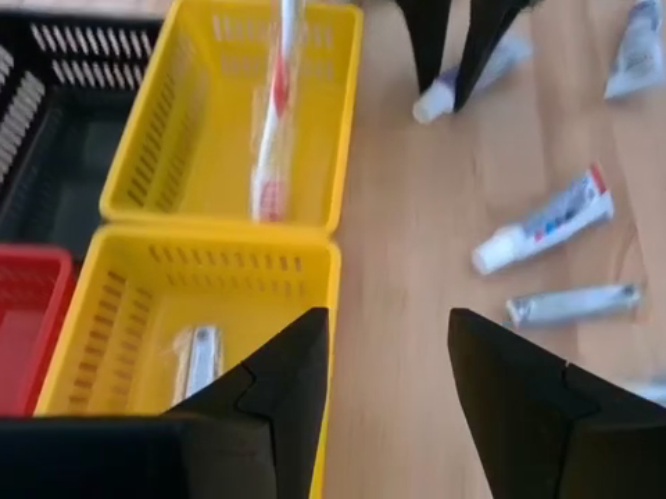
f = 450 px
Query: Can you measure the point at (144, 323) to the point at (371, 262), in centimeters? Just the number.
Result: 12.7
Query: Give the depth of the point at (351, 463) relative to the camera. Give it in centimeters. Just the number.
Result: 21.8
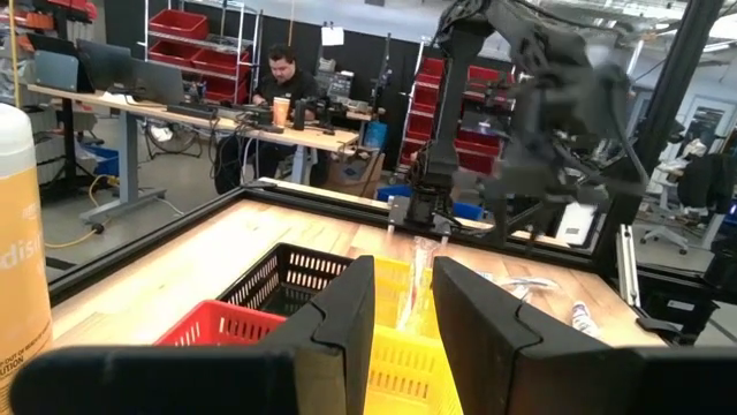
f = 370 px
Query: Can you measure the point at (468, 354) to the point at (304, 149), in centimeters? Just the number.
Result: 248.8
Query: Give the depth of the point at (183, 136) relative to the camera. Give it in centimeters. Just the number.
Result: 413.9
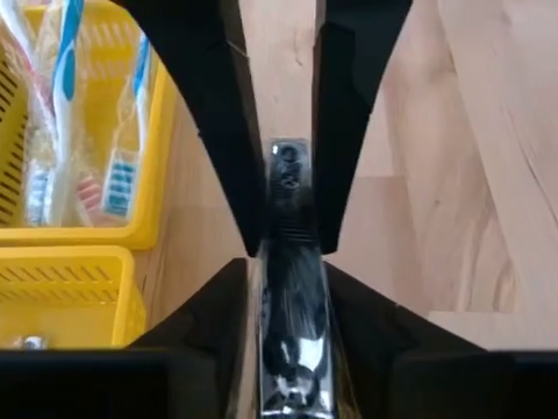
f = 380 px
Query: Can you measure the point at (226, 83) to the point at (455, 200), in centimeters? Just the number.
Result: 18.3
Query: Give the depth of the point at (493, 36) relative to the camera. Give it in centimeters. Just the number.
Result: 27.8
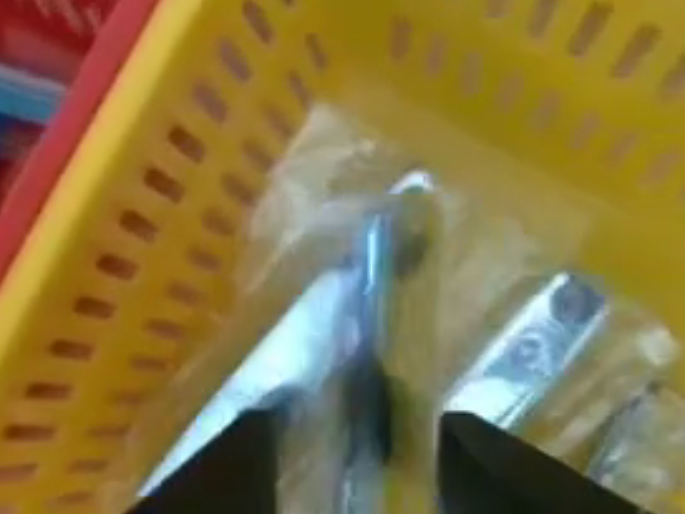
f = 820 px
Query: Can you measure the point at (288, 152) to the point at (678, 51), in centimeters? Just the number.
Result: 6.8
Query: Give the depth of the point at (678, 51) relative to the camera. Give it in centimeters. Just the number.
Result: 11.6
